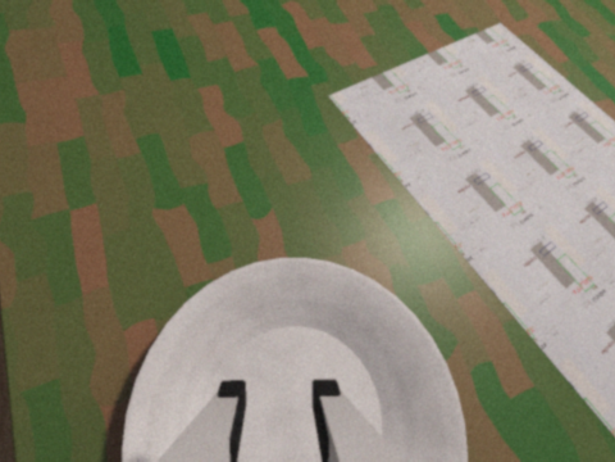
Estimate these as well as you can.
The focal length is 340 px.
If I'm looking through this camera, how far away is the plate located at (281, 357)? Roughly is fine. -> 7 inches
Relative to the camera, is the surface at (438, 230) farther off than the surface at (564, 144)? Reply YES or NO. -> NO
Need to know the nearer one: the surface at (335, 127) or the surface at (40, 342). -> The surface at (40, 342)
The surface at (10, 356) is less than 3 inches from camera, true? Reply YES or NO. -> NO
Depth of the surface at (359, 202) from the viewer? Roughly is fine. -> 9 inches
